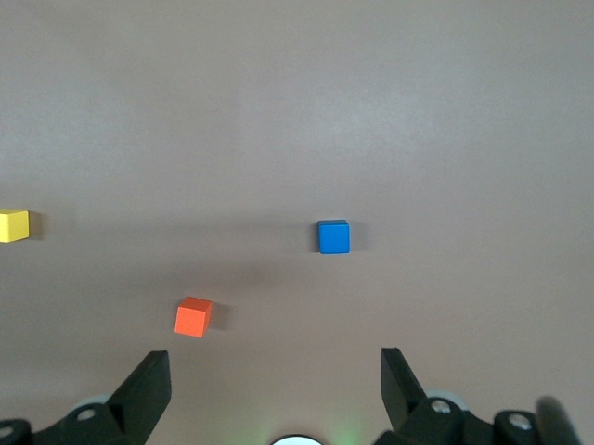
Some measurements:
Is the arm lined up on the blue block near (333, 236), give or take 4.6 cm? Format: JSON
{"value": false}

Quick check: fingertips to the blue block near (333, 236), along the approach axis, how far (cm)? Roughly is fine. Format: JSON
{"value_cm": 43}

